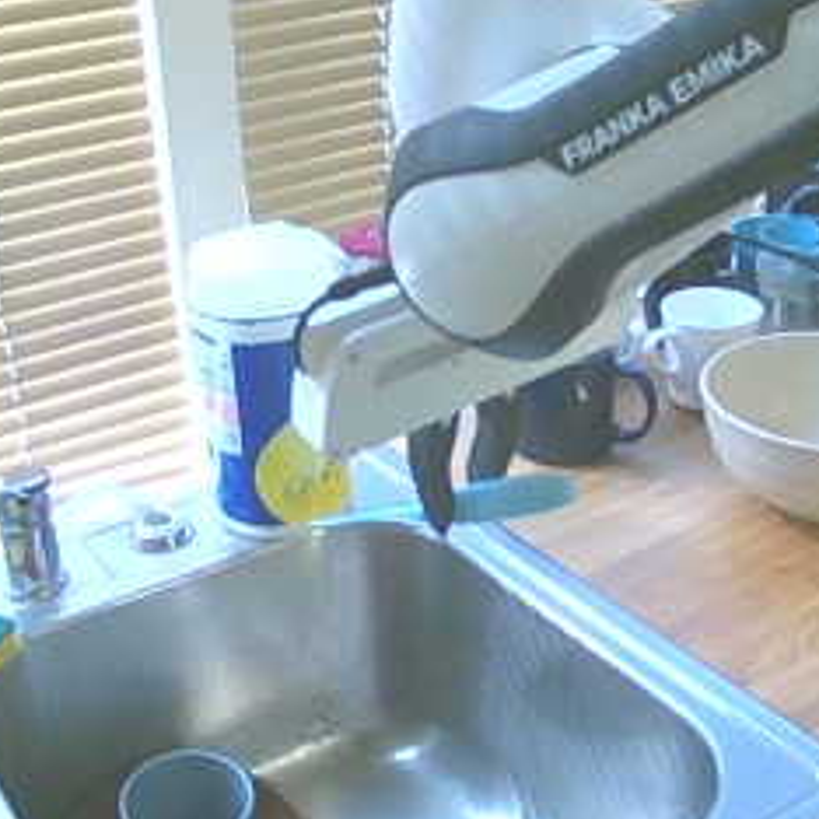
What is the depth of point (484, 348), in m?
0.534
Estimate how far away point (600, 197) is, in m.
0.477
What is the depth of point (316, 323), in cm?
66.0
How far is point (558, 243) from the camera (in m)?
0.491
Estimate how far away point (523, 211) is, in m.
0.493
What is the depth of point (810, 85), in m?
0.421
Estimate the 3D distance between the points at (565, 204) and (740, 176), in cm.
6.4
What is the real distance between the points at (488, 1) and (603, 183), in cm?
13.6
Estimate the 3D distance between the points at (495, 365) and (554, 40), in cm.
19.8
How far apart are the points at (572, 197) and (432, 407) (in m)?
0.247
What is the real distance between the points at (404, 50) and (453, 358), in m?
0.169
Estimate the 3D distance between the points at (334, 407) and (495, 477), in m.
0.147
